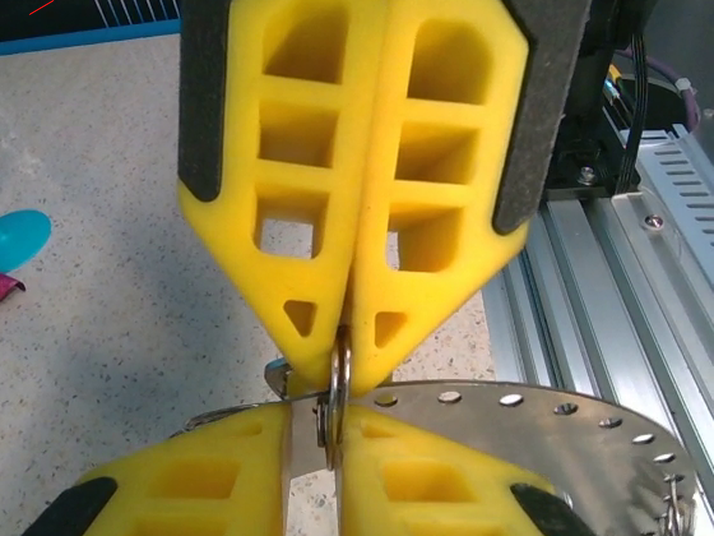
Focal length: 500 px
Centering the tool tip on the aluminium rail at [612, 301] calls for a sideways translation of 0.173 m to the right.
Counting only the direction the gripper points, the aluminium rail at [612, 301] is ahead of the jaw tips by 0.175 m.
